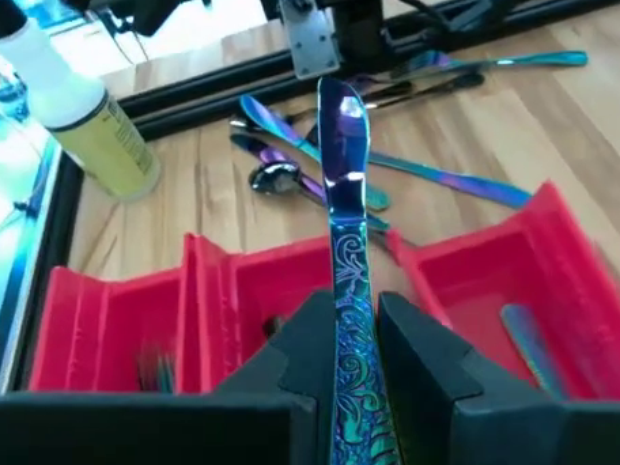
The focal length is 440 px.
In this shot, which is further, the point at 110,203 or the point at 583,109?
the point at 110,203

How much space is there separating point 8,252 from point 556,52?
7.480ft

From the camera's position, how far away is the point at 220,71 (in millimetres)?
554

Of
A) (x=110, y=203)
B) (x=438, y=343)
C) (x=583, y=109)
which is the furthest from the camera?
(x=110, y=203)

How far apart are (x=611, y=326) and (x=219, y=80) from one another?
48.0 centimetres

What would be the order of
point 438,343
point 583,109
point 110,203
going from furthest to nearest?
point 110,203 > point 583,109 > point 438,343

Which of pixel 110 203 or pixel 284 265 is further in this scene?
pixel 110 203

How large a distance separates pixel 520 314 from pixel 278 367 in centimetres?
30.5

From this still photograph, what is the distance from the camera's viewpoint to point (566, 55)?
1.506 feet

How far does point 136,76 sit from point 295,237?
1.239 feet

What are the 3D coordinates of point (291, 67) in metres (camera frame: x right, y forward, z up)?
(-0.023, 0.542, 0.203)

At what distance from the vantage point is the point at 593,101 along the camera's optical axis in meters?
0.42

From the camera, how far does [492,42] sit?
0.50 metres

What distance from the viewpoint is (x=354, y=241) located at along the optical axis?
11.6 centimetres

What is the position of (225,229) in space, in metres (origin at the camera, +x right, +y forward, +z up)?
(-0.084, 0.436, 0.003)

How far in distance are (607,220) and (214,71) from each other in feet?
1.50

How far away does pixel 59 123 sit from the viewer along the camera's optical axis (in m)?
0.40

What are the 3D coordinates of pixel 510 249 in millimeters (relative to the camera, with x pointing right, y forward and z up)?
(147, 321, -13)

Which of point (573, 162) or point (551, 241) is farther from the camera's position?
point (573, 162)

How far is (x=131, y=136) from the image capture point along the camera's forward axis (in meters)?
0.45

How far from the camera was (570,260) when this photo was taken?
25.6 centimetres

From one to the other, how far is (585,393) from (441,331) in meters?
0.27

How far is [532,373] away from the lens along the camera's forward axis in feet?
0.98
